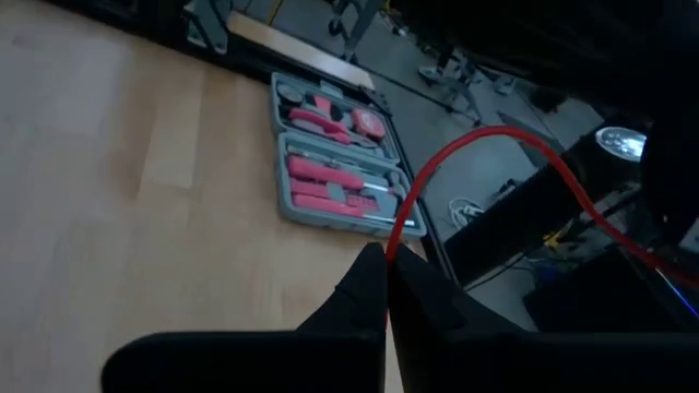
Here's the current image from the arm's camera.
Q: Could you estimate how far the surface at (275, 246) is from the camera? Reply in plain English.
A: The estimated depth of the surface at (275, 246) from the camera is 0.358 meters.
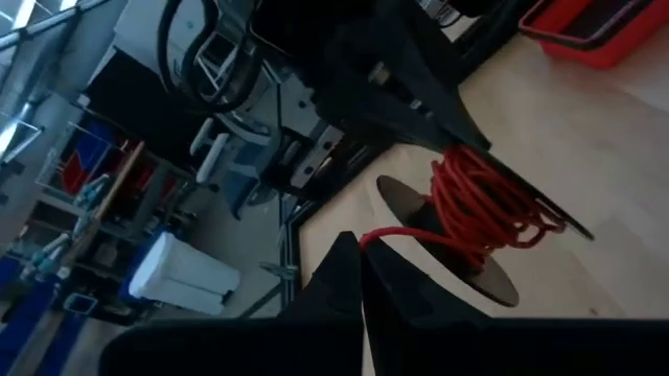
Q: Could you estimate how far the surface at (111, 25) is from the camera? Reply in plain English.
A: The estimated depth of the surface at (111, 25) from the camera is 4.078 meters.
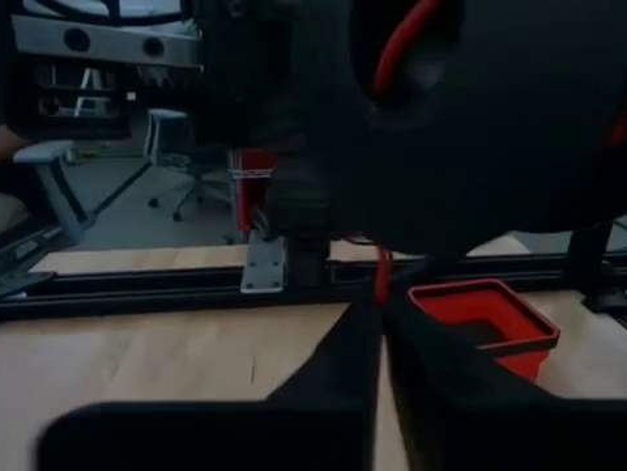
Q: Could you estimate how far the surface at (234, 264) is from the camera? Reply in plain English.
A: The estimated depth of the surface at (234, 264) from the camera is 0.608 meters.
